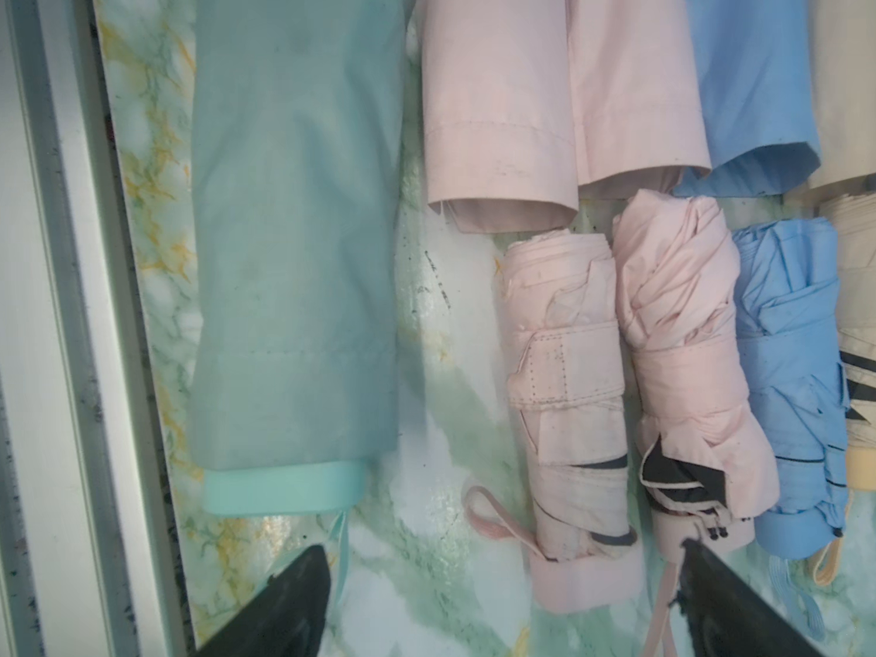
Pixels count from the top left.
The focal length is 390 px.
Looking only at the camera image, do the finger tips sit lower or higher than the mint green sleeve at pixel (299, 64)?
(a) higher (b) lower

(b)

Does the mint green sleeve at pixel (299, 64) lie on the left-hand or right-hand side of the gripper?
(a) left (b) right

(a)

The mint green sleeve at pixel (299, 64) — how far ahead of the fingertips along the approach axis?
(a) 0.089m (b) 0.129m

(a)

